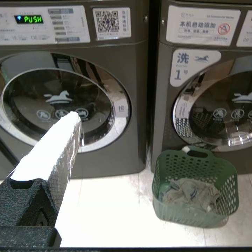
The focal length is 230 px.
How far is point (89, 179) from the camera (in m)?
1.347
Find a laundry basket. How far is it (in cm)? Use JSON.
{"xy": [195, 164], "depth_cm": 116.5}
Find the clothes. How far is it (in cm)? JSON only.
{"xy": [188, 194], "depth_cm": 120.3}
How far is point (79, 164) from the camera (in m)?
1.203
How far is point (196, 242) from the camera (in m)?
1.138
